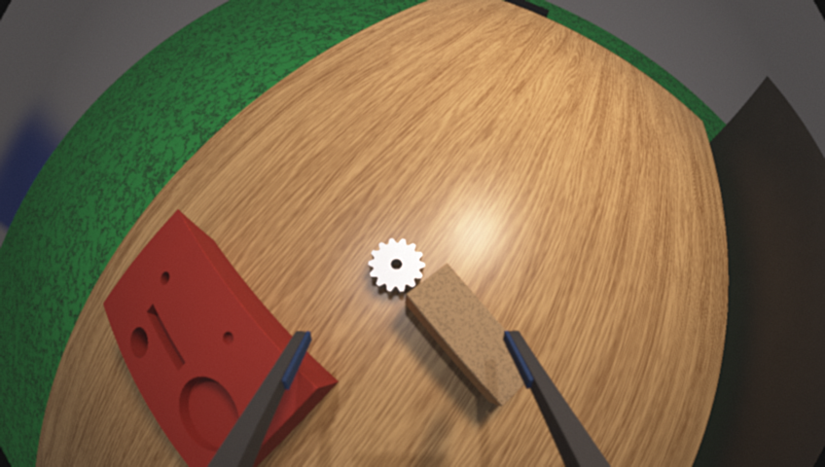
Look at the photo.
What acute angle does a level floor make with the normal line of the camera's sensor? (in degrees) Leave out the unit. 64
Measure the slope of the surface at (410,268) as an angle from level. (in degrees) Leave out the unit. 0
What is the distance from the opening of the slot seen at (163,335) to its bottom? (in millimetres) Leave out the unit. 11
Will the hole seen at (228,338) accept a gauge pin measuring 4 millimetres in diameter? yes
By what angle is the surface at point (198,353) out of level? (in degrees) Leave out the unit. 0
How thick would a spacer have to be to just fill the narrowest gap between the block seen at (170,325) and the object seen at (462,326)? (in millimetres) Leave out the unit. 80
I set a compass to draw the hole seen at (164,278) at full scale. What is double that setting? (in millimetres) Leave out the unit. 11
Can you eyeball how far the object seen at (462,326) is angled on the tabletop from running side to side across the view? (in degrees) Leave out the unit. 51
